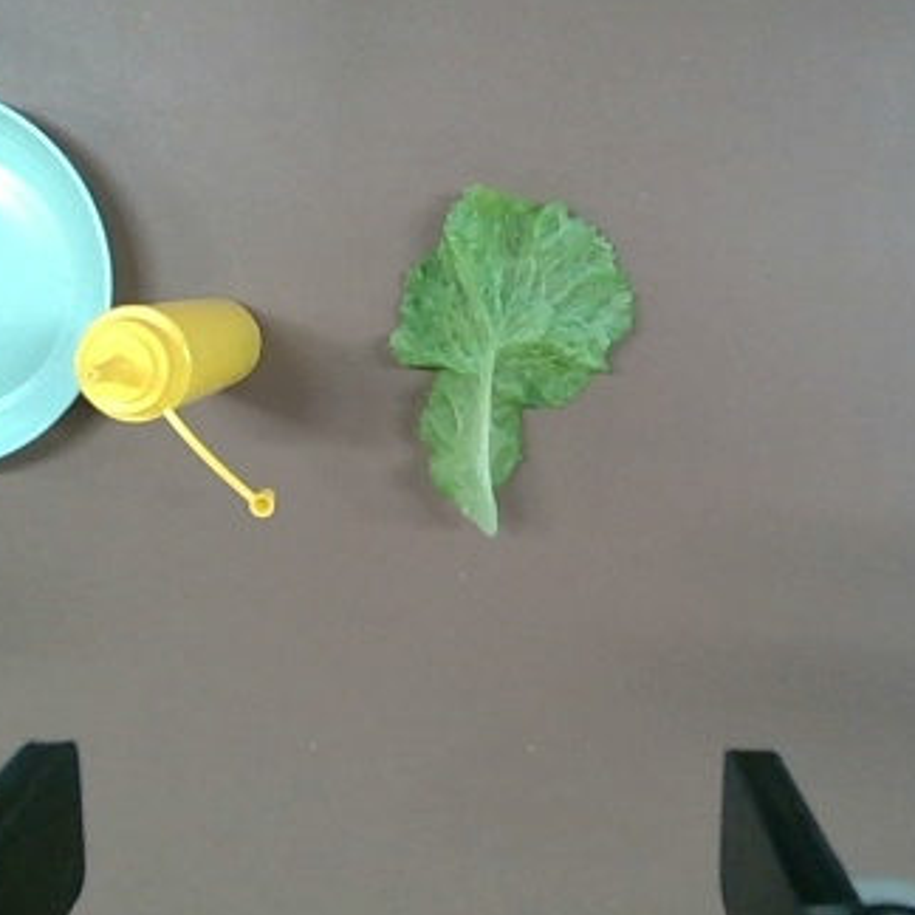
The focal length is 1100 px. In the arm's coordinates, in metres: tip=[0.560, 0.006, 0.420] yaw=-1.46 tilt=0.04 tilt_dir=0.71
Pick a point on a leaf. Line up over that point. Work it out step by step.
Leaf: pixel (518, 309)
Where the gripper would land: (471, 429)
Gap right in the image ≈ 0.025 m
Gap up in the image ≈ 0.060 m
Image right, in the arm's axes = (cos(yaw), sin(yaw)) = (cos(-1.46), sin(-1.46)) = (0.111, -0.994)
Image up, in the arm's axes = (-sin(yaw), cos(yaw)) = (0.994, 0.111)
Move = gap right × image right + gap up × image up = 0.025 × (0.111, -0.994) + 0.060 × (0.994, 0.111) = (0.062, -0.018) m
Target = tip + move = (0.560, 0.006) + (0.062, -0.018) = (0.622, -0.012) m
Length of the move = √(0.062² + (-0.018)²) = 0.065 m
Already lined up (within 0.02 m)? 0.065 ≥ 0.02, so no
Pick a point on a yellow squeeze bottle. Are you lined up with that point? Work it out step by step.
Yellow squeeze bottle: pixel (153, 357)
Where the gripper would land: (471, 429)
Gap right in the image ≈ -0.121 m
Gap up in the image ≈ 0.046 m
Image right, in the arm's axes = (cos(yaw), sin(yaw)) = (cos(-1.46), sin(-1.46)) = (0.111, -0.994)
Image up, in the arm's axes = (-sin(yaw), cos(yaw)) = (0.994, 0.111)
Move = gap right × image right + gap up × image up = -0.121 × (0.111, -0.994) + 0.046 × (0.994, 0.111) = (0.032, 0.125) m
Target = tip + move = (0.560, 0.006) + (0.032, 0.125) = (0.592, 0.131) m
Length of the move = √(0.032² + 0.125²) = 0.129 m
Lined up (within 0.02 m)? 0.129 ≥ 0.02, so no
